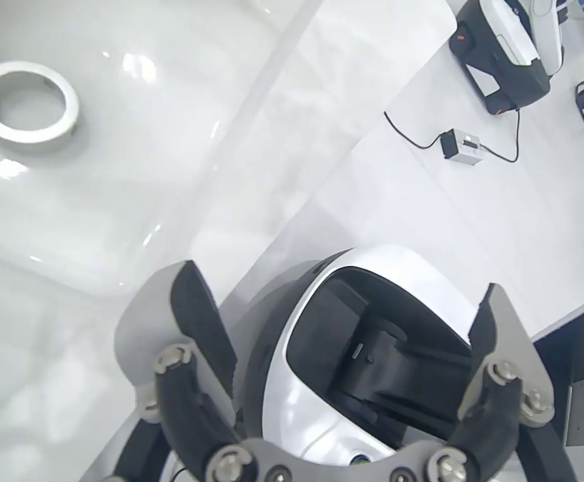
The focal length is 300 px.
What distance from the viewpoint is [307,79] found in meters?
0.30

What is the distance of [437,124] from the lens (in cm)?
147.3

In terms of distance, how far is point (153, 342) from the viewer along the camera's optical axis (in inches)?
3.52

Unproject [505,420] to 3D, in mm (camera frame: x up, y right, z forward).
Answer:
(-43, 51, 61)

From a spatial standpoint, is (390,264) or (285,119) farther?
(390,264)

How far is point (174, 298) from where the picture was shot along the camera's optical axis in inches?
3.85

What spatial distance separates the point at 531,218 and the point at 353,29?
206.8cm

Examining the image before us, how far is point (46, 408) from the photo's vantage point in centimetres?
15.8

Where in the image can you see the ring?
(25, 105)

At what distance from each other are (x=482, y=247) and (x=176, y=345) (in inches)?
68.11

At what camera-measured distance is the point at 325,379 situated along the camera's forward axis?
67.2cm

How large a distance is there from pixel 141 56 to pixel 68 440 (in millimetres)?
247

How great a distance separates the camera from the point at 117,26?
0.23 meters

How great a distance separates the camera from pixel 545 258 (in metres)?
1.78

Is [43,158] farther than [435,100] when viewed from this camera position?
No

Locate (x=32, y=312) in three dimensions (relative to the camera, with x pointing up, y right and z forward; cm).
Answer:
(-3.8, -13.9, 16.7)

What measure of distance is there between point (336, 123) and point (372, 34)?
15.2 cm

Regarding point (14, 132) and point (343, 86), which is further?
point (343, 86)
